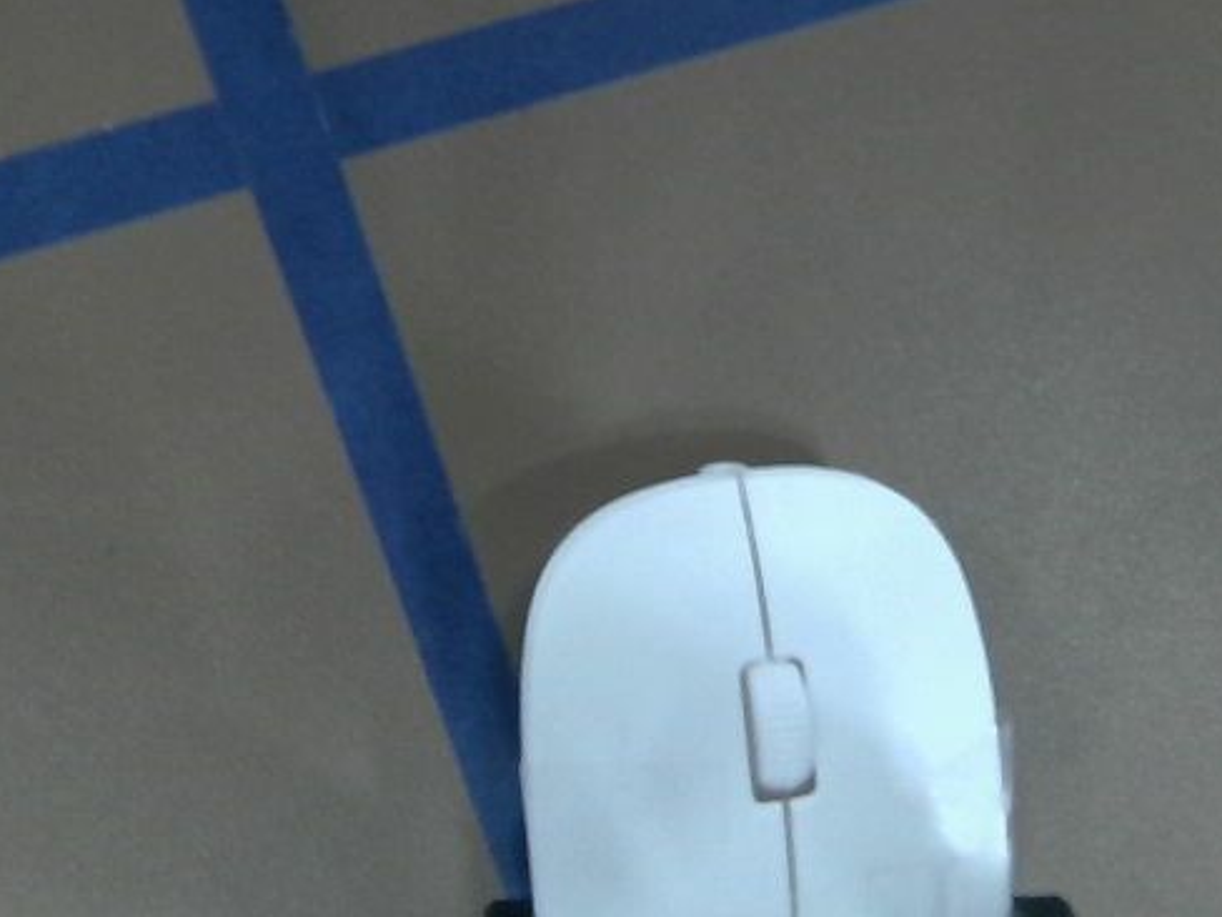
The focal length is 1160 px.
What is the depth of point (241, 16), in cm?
13.6
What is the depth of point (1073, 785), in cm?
17.4
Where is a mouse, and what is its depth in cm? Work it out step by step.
Pixel: (762, 722)
Opposite edges: (522, 690), (992, 690)
Span in the image = 992 - 522 = 470 px
Actual span ≈ 5.7 cm
Depth = focal length × actual span / span in the image = 1160 × 5.7 / 470 = 14.1 cm
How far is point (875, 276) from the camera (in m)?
0.154
